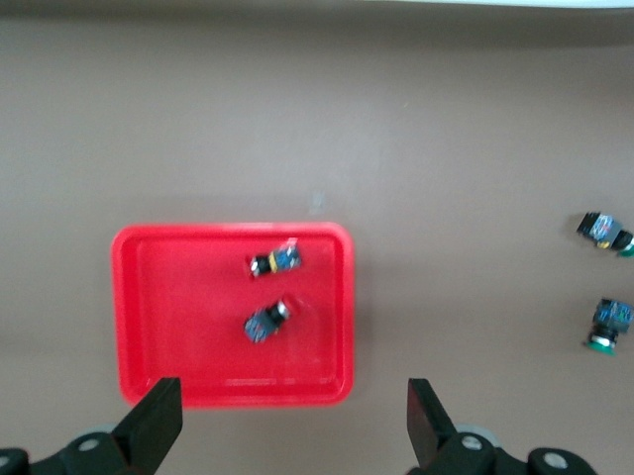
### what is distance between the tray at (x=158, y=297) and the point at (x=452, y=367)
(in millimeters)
~456 mm

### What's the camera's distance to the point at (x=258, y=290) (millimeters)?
~566 mm

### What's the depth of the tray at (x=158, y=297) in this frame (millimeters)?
~562 mm

